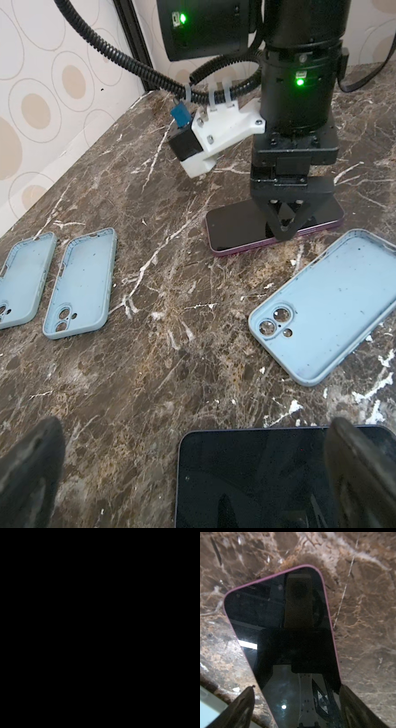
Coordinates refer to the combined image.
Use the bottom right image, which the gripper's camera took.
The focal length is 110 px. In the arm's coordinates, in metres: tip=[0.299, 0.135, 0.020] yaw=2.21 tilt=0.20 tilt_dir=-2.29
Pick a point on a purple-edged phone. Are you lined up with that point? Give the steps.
Purple-edged phone: at (284, 613)
Going straight down, the gripper lands at: (295, 688)
Offset right in the picture: about -0.008 m
Offset up in the picture: about 0.062 m
Picture right, in the arm's axes = (cos(yaw), sin(yaw)) = (cos(2.21), sin(2.21)) = (-0.597, 0.803)
Picture up, in the arm's axes = (-sin(yaw), cos(yaw)) = (-0.803, -0.597)
Move = offset right * picture right + offset up * picture up = -0.008 * (-0.597, 0.803) + 0.062 * (-0.803, -0.597) = (-0.045, -0.043) m
New position = tip + move = (0.299, 0.135) + (-0.045, -0.043) = (0.254, 0.092) m
Length of the move = sqrt((-0.045)^2 + (-0.043)^2) = 0.062 m
Lined up (within 0.02 m)? 0.062 >= 0.02, so no
